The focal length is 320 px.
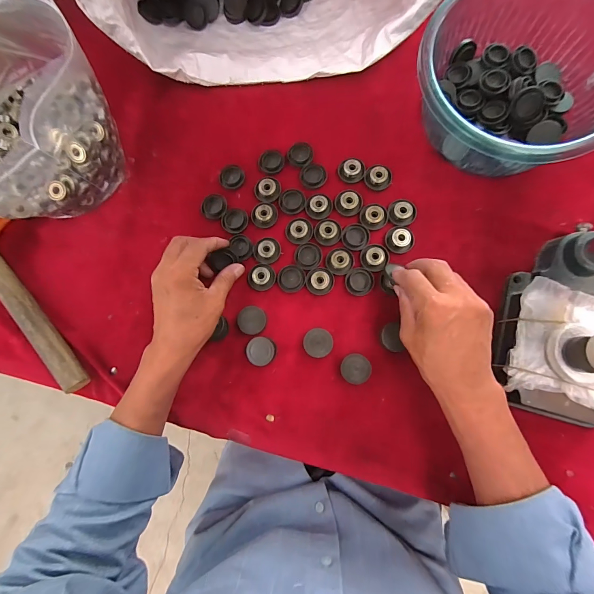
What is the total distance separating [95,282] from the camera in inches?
16.24

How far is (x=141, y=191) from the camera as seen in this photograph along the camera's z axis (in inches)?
16.87

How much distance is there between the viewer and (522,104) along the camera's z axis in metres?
0.373

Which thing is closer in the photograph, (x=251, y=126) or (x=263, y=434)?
(x=263, y=434)

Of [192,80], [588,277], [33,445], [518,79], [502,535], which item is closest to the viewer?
[502,535]

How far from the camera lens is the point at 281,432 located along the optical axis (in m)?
0.366

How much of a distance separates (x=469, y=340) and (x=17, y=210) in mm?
485

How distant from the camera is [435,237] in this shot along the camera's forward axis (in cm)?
38.3

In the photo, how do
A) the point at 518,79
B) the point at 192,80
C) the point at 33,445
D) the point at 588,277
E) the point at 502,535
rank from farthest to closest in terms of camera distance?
the point at 33,445, the point at 192,80, the point at 518,79, the point at 588,277, the point at 502,535

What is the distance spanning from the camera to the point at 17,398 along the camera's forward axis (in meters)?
1.095

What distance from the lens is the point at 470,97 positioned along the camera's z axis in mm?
389

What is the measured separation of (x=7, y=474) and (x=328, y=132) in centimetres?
156.6

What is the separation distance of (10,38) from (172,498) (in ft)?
3.798

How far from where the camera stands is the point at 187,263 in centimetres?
33.4

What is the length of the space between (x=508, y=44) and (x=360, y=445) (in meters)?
0.516

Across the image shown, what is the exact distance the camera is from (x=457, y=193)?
0.394 metres

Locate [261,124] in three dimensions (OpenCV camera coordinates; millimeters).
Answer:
(-48, -230, 431)

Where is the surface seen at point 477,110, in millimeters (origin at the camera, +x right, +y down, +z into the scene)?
(218, -225, 389)

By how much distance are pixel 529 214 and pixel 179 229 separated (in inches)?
17.03

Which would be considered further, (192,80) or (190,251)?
(192,80)

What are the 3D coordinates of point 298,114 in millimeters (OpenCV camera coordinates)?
(2, -243, 428)

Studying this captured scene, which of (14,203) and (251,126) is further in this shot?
(251,126)

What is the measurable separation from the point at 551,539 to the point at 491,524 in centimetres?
4.0
